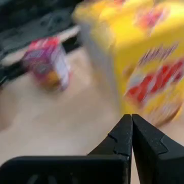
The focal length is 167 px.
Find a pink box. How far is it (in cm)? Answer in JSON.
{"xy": [48, 63], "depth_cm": 41.1}
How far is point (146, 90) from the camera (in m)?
0.14
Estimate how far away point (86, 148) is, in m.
0.19
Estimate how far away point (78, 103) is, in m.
0.24
